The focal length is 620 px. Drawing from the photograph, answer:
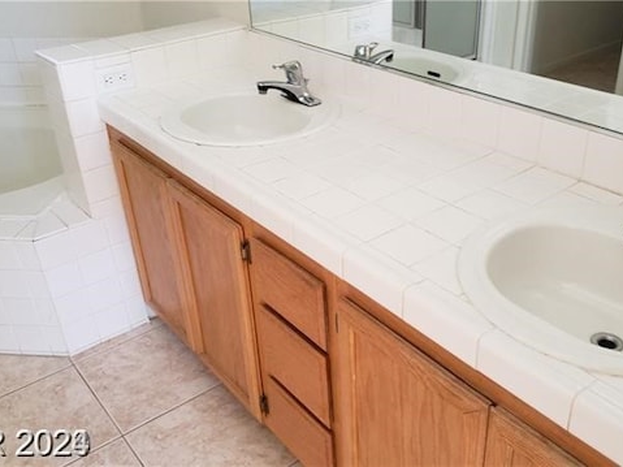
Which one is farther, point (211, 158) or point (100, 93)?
point (100, 93)

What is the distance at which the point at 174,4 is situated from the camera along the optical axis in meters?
2.58

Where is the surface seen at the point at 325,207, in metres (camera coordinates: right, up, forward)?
(0.03, 0.05, 1.23)

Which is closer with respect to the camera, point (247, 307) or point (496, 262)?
point (496, 262)

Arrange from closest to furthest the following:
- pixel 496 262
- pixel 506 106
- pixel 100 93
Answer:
1. pixel 496 262
2. pixel 506 106
3. pixel 100 93

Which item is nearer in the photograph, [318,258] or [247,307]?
[318,258]

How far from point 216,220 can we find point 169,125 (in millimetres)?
343

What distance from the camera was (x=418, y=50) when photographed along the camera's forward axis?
1.61 meters

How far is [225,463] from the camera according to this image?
177 cm

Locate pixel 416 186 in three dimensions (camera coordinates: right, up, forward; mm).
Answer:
(219, 97, 1288)

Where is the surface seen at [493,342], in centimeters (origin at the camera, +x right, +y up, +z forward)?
(25, -15, 85)

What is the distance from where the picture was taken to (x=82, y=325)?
221 cm

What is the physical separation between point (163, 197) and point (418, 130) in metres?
0.72

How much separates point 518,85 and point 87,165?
4.33ft

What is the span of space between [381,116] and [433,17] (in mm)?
288

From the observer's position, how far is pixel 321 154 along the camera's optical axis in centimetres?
148

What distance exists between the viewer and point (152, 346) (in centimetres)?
225

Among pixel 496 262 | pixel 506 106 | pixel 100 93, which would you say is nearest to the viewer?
pixel 496 262

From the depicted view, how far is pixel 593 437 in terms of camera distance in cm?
75

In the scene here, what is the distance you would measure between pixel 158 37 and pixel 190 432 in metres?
1.25

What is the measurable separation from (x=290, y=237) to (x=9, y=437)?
1252mm

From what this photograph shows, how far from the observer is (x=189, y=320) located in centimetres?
190

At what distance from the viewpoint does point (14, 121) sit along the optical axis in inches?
117
